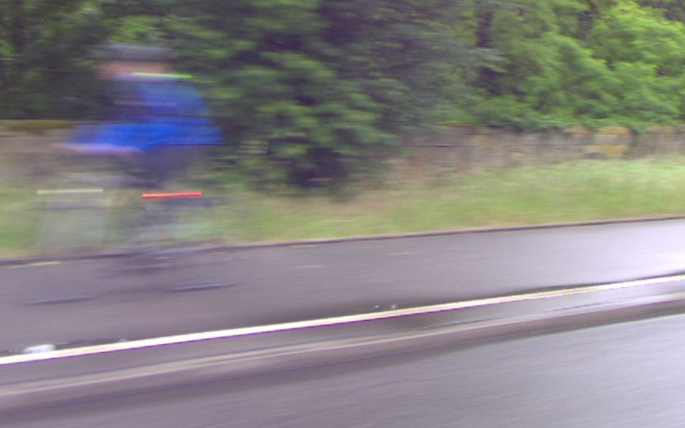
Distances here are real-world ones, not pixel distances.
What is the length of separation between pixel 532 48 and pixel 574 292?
15.8m

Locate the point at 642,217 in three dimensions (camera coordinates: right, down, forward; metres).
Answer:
(3.85, 0.03, 11.16)

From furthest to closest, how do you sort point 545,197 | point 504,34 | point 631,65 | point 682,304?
point 504,34 → point 631,65 → point 545,197 → point 682,304

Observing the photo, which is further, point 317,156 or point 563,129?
point 563,129

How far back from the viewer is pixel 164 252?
659cm

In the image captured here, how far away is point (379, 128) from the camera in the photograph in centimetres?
1209

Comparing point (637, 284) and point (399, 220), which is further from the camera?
point (399, 220)

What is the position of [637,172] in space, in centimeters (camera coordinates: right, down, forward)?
(455, -63, 1330)

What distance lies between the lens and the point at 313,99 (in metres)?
11.4

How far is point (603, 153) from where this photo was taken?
16.5 m

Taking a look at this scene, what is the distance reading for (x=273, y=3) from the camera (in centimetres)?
1097

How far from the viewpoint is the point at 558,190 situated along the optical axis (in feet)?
40.9

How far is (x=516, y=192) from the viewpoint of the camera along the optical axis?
11.1 metres

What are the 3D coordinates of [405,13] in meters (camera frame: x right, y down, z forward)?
(0.97, -2.96, 12.87)

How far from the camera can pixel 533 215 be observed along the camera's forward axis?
418 inches

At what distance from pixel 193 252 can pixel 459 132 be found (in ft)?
34.2

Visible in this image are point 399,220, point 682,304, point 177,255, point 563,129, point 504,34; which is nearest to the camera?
point 177,255

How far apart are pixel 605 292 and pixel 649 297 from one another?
1.16 ft

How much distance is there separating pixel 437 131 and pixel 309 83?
199 inches

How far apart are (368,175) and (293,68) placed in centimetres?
240

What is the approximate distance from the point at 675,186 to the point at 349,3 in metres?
5.53

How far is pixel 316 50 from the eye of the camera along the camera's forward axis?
38.1ft

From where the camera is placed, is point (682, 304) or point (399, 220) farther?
point (399, 220)
